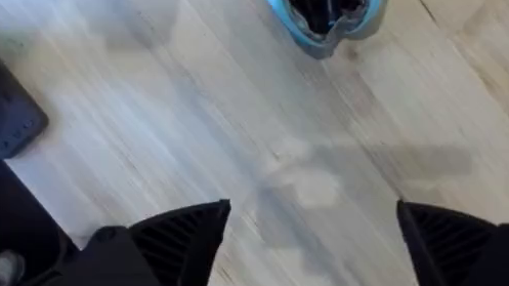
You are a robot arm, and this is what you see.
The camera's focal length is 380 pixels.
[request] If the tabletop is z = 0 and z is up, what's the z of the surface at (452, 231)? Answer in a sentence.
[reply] Its height is 28.0 cm.
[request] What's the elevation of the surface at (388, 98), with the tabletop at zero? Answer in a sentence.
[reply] It's 0.0 cm up.
